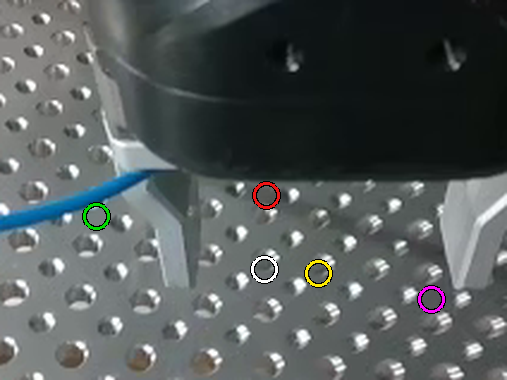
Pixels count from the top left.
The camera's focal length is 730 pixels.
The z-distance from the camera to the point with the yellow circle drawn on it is 25.2 cm.
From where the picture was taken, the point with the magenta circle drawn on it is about 25.4 cm away.
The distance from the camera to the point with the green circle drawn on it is 24.8 cm.
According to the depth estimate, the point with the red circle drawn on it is 26.8 cm from the camera.
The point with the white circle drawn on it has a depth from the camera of 25.1 cm.
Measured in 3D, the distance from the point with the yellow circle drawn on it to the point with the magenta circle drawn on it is 4.1 cm.
